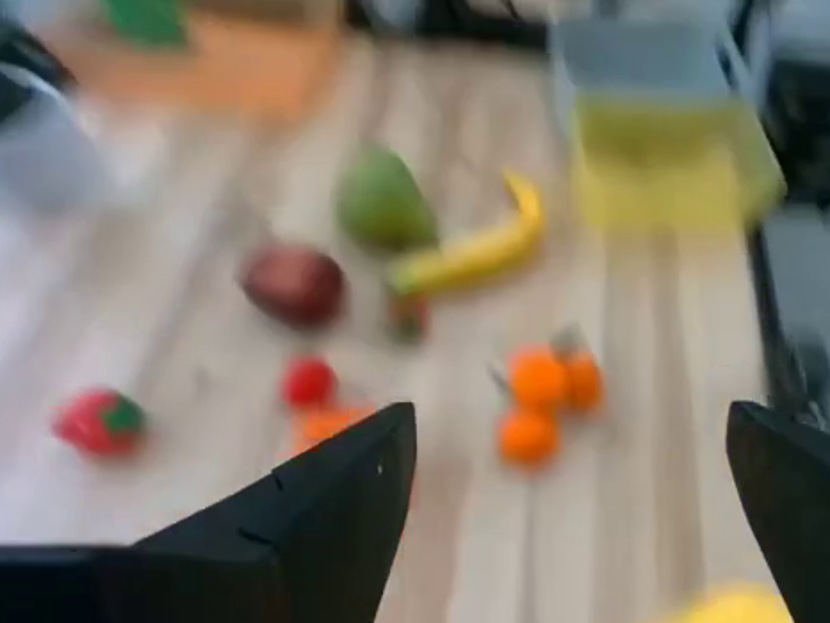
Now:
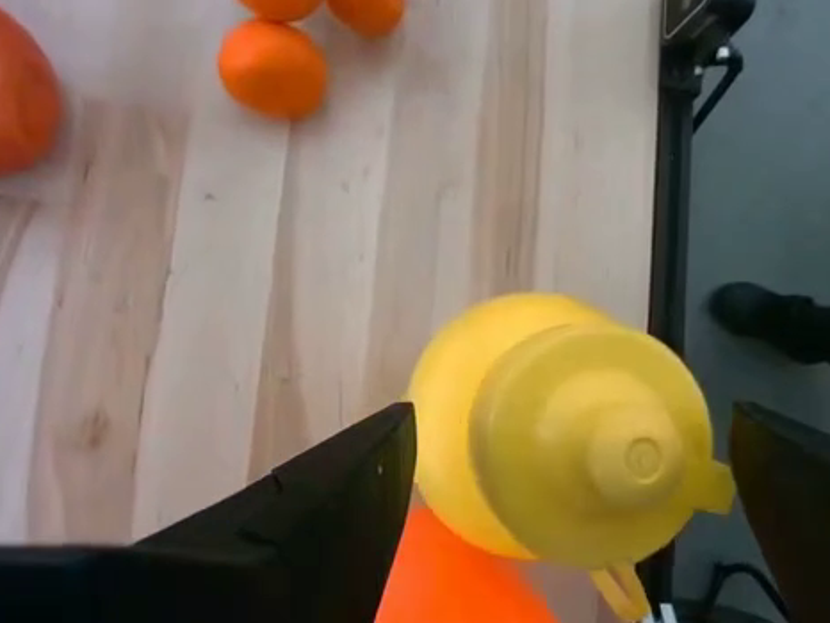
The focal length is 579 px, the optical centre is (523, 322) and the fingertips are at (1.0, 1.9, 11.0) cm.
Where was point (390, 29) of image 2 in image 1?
[593, 405]
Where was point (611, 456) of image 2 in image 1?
out of view
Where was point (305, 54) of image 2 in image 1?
[548, 427]
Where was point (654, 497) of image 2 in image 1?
out of view
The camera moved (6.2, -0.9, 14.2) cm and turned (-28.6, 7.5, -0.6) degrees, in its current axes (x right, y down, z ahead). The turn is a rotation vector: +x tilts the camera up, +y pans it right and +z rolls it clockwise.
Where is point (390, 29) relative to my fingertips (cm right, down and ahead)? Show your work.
Match in image 1: (593, 405)
Lens distortion: small
Corrected for the turn = (593, 405) rotated by (28.6, -7.5, 0.6) degrees = (518, 107)
Parallax in x = 518 - 390 = 128 px
Pixels from centre = 518 - 523 = -5 px
Depth = (focal length * move right - pixels from centre * move ahead) / parallax = (579 * 6.2 - (-5) * 14.2) / 128 = (3589.8 - (-71)) / 128 = 3660.8 / 128 = 28.6 cm
Right of the camera = (x - centre x) * depth / focal length = (390 - 523) * 28.6 / 579 = -6.6 cm
Down from the camera = (y - centre y) * depth / focal length = (29 - 322) * 28.6 / 579 = -14.5 cm
From the fingertips = (right, down, depth) - fingertips = (-6.6, -14.5, 28.6) - (1.0, 1.9, 11.0) = (-7.6, -16.4, 17.6) cm
If I closed now, would that point be between the fingertips? no
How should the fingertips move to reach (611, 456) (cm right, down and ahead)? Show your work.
Match in image 1: out of view, so can't triangulate
Estimated depth ~ 9.6 cm
Right of the camera = (x - centre x) * depth / focal length = (611 - 523) * 9.6 / 579 = 1.5 cm
Down from the camera = (y - centre y) * depth / focal length = (456 - 322) * 9.6 / 579 = 2.2 cm
From the fingertips = (right, down, depth) - fingertips = (1.5, 2.2, 9.6) - (1.0, 1.9, 11.0) = (0.5, 0.3, -1.4) cm
If I closed now, would that point be between the fingertips? yes
